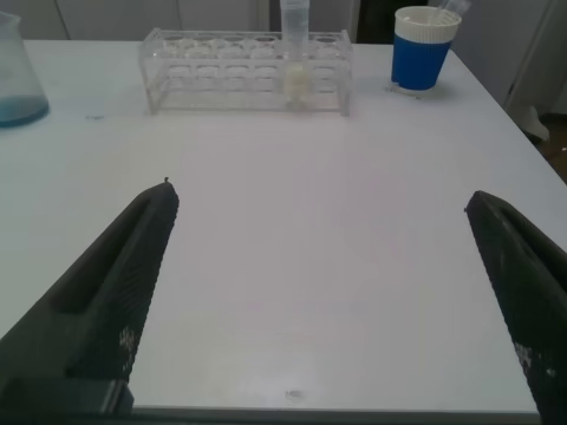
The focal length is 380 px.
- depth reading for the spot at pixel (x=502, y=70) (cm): 146.8
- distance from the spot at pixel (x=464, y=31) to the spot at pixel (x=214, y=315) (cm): 159.5
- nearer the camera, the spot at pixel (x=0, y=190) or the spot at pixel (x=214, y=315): spot at pixel (x=214, y=315)
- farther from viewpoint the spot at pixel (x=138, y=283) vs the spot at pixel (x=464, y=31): spot at pixel (x=464, y=31)
